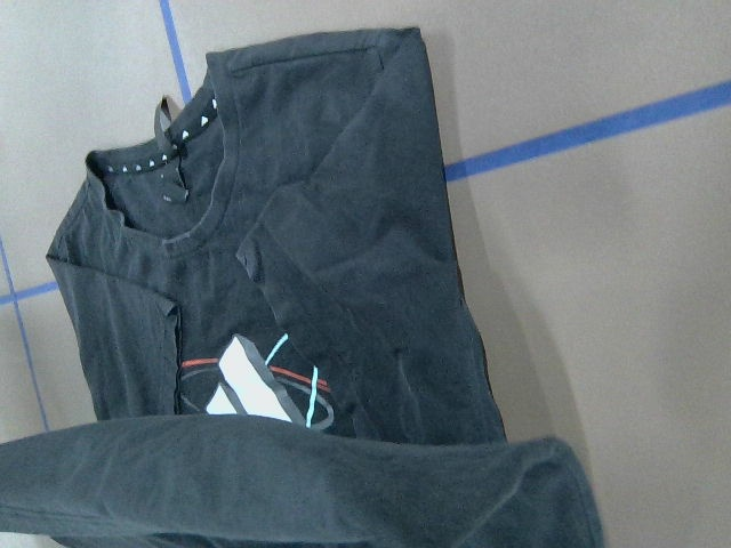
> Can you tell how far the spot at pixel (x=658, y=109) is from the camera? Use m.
about 0.244 m
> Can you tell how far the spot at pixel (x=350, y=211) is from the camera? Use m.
about 0.335 m
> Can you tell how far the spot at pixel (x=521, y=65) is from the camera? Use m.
about 0.274 m
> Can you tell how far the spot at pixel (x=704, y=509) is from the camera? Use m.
about 0.259 m
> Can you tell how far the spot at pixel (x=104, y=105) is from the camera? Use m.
about 0.478 m
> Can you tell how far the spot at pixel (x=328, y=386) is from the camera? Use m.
about 0.377 m
